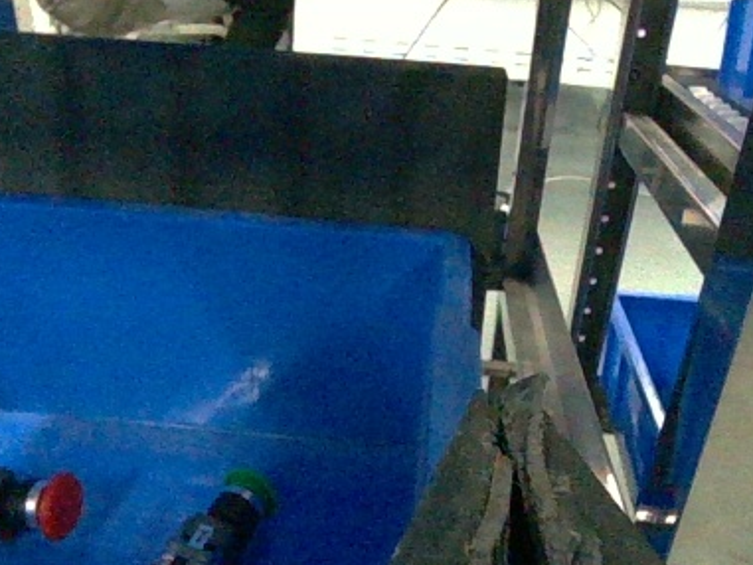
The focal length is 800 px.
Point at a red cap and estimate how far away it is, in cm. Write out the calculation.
Pixel: (60, 504)
Endpoints: (58, 475), (58, 540)
Apparent size = 540 − 475 = 65 px
Real size ≈ 3.7 cm
Distance from the camera = focal length × real size / apparent size = 800 × 3.7 / 65 = 45.5 cm
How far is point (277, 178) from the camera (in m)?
0.499
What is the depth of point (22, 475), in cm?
51.5
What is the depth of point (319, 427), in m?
0.550
